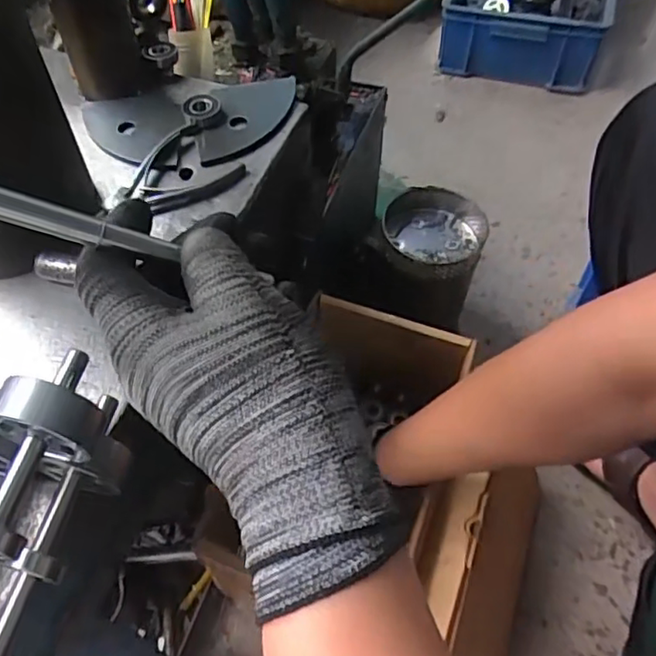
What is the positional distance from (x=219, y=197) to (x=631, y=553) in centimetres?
65.2

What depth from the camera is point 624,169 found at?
0.476 m

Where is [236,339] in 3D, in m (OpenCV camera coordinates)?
(-0.032, 0.003, 0.211)

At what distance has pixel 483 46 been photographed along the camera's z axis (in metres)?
1.222

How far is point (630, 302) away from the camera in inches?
15.51

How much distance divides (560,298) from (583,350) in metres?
0.623

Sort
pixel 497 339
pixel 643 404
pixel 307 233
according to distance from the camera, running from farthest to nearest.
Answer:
pixel 497 339
pixel 307 233
pixel 643 404

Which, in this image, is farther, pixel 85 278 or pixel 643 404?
pixel 643 404

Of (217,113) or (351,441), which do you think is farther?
(217,113)

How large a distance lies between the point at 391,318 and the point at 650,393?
0.336m

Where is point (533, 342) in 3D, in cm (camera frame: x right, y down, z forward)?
(13.6, 0.7, 44.0)

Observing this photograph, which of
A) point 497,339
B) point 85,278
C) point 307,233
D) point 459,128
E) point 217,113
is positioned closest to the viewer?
point 85,278

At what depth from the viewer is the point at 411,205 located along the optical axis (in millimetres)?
818

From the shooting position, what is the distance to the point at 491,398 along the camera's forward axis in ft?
1.545

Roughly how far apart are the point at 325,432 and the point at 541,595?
647mm

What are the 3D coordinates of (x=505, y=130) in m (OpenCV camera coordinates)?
(0.336, -0.386, 1.210)

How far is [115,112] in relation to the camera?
1.743 feet

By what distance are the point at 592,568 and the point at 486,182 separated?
2.136 ft

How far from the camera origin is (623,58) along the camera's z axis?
1.454 metres

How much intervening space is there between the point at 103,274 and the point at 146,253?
25mm

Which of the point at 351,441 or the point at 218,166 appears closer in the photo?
the point at 351,441

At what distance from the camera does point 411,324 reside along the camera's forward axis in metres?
0.704

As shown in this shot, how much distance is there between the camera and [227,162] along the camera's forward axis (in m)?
0.497
